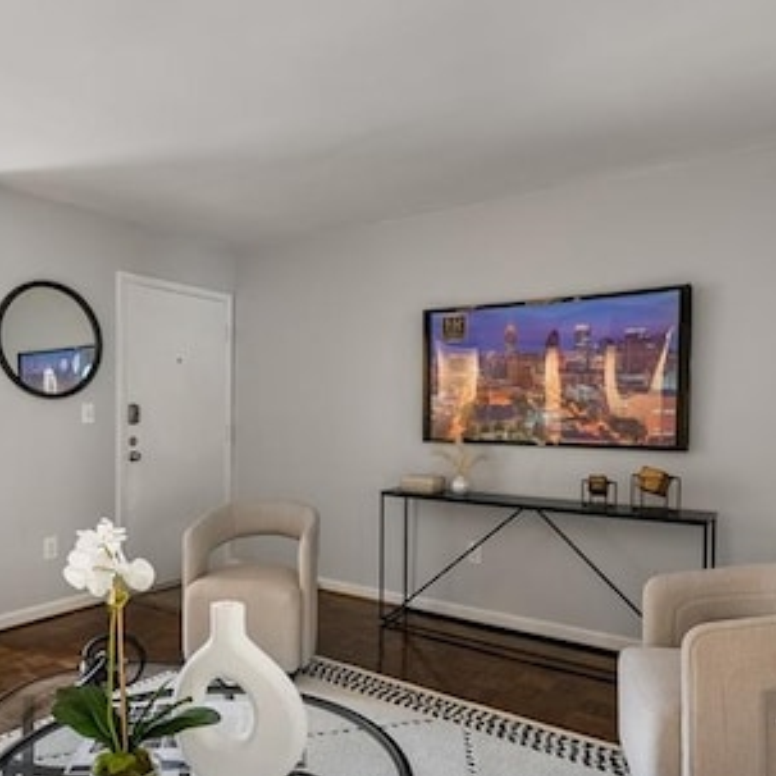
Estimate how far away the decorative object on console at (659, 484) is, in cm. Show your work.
Opposite edges: (631, 487), (681, 487)
Real size ~ 22.5 cm
Apparent size = 681 - 631 = 50 px
Focal length ~ 720 px
Distance from the camera = focal length * real size / apparent size = 720 * 22.5 / 50 = 324.0 cm
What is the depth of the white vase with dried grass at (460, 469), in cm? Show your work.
Opposite edges: (460, 437), (460, 494)
Real size ~ 30.8 cm
Apparent size = 494 - 437 = 57 px
Distance from the camera = focal length * real size / apparent size = 720 * 30.8 / 57 = 389.1 cm
